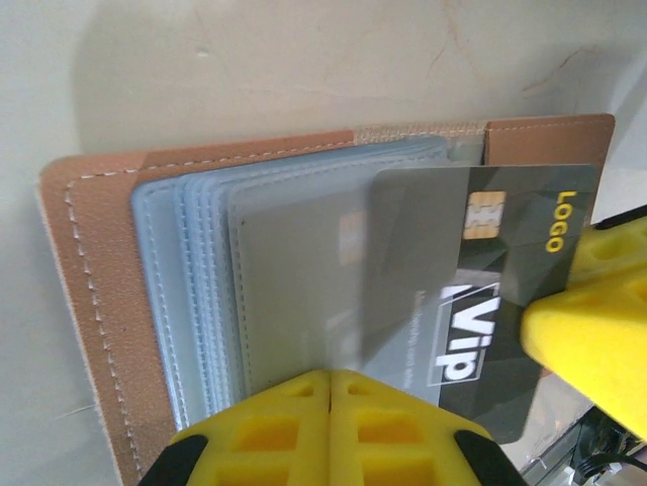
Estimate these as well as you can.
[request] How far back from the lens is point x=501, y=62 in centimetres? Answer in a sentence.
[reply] Measured from the camera, point x=501, y=62 is 11.1 centimeters away.
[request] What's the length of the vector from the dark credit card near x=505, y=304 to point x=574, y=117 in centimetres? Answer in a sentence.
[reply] A string stretched from the dark credit card near x=505, y=304 to point x=574, y=117 would measure 6.3 centimeters.
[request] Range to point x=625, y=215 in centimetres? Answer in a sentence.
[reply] The depth of point x=625, y=215 is 11.7 centimeters.
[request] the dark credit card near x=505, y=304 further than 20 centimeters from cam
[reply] no
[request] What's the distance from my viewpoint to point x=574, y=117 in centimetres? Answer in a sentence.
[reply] Measured from the camera, point x=574, y=117 is 11.8 centimeters away.
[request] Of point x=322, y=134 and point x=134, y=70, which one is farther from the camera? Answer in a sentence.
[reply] Of point x=134, y=70 and point x=322, y=134, the camera is farther from point x=322, y=134.
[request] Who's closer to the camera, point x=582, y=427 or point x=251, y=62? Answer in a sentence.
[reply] Comparing point x=582, y=427 and point x=251, y=62, the smaller distance from the camera belongs to point x=251, y=62.
